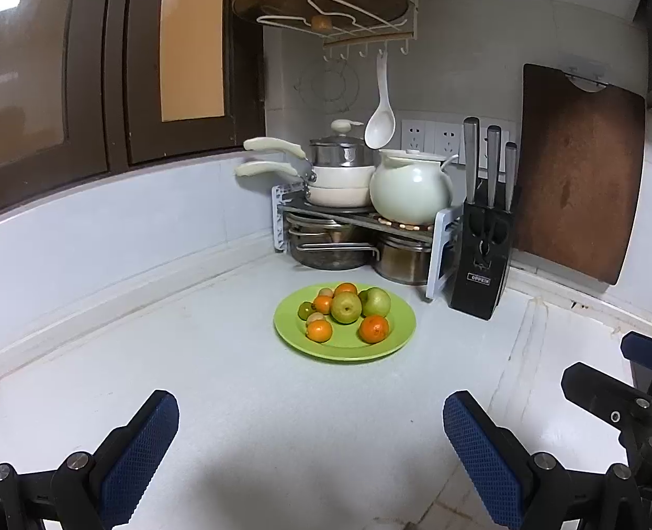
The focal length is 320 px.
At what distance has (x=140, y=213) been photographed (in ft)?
1.701

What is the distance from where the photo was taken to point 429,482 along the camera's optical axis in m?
0.248

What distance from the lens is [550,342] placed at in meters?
0.447

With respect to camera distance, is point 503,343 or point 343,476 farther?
point 503,343

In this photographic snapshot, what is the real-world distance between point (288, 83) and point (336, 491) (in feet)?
2.587

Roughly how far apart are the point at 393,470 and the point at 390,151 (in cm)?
50.1

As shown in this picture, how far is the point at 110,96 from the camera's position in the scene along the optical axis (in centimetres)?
44.9

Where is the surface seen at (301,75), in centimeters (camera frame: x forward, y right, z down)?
(67.5, -5.2, -45.7)

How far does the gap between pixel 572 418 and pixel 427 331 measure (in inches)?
10.60

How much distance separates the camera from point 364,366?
41.5 cm

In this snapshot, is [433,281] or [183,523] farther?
[433,281]

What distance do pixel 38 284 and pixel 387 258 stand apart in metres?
0.663

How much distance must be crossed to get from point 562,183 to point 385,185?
35.7 cm

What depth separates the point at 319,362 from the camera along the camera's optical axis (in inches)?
16.57

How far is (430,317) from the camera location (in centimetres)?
52.8

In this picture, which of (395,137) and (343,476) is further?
(395,137)

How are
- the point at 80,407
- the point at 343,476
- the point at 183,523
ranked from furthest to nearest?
the point at 80,407, the point at 343,476, the point at 183,523

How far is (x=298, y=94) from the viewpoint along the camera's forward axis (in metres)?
0.695

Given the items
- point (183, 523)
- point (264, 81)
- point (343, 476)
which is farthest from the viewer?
point (264, 81)

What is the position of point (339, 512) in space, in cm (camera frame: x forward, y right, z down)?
(22.2, 1.5, 21.6)

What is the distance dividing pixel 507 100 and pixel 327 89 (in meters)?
0.405

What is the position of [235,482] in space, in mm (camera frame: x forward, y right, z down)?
(247, -85, 205)

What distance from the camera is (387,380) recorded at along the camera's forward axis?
0.387 m
